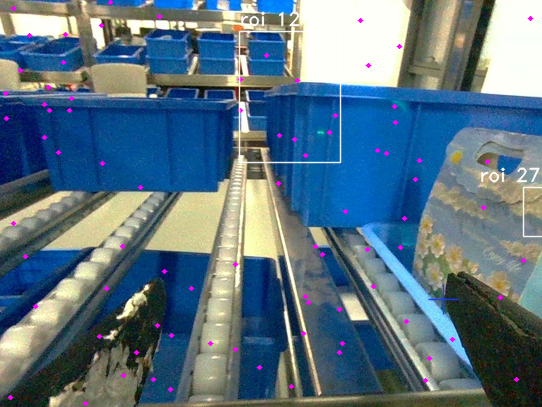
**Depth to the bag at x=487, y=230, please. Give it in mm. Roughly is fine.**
268

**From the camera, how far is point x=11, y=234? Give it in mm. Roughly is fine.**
443

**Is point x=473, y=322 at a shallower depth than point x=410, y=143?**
yep

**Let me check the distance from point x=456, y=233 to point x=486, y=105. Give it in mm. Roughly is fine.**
198

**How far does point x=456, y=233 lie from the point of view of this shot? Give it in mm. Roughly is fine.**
298

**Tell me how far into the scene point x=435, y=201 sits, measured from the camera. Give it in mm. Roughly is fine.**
328

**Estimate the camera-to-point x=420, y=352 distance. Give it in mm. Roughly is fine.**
242

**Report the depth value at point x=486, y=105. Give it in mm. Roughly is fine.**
400

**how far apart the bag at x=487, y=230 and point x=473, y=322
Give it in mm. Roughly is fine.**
211

